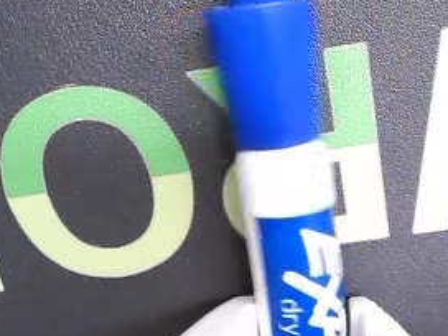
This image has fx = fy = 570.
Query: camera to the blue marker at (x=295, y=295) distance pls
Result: 0.106m
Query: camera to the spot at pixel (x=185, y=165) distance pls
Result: 0.116m
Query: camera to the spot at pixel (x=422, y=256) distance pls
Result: 0.113m
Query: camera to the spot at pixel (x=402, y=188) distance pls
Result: 0.110m
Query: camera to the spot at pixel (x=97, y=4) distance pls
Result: 0.111m
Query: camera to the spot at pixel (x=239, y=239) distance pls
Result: 0.118m
